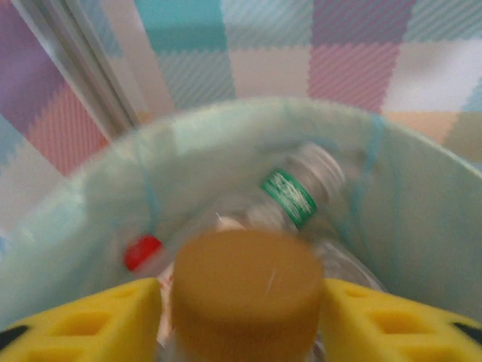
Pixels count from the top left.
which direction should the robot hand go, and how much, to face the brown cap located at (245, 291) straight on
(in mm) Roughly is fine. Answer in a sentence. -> Relative to where the gripper currently aims, the brown cap located at (245, 291) lies 1 mm right and 12 mm up.
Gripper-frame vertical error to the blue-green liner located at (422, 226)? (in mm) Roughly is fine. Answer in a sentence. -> The up/down offset of the blue-green liner located at (422, 226) from the tool axis, in the gripper's frame, is 27 mm down.
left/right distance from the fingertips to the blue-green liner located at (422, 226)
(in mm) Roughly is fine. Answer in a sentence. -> The lateral shift required before the jaws line up with the blue-green liner located at (422, 226) is 108 mm right.
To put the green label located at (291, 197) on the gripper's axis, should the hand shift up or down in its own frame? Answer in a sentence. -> To aim directly at the green label located at (291, 197), the end effector must shift, in its own frame, down.
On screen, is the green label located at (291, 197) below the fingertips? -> No.
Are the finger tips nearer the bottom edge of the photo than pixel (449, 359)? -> No.
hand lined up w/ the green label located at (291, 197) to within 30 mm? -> no
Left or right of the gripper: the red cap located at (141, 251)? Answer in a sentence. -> With the gripper as reference, the red cap located at (141, 251) sits to the left.
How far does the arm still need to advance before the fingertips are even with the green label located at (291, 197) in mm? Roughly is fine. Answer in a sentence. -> Along where the gripper points, the separation between its tips and the green label located at (291, 197) is 112 mm.
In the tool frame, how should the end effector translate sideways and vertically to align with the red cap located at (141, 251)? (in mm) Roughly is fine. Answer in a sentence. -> To center the red cap located at (141, 251) on the tool axis, the gripper moves 71 mm left and 71 mm down.
